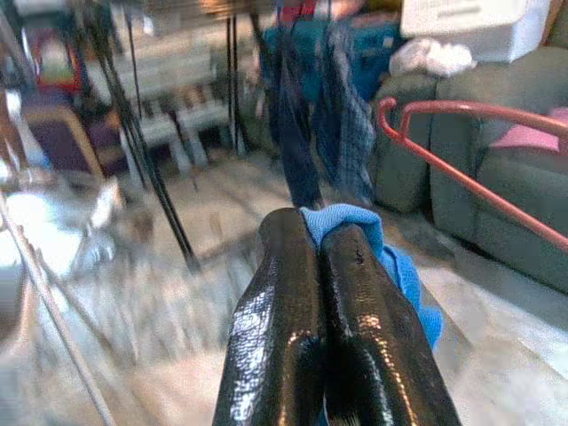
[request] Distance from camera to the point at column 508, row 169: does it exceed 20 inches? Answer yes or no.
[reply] Yes.
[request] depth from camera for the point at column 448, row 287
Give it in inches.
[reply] 43.3
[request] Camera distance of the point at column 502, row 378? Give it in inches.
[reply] 34.3
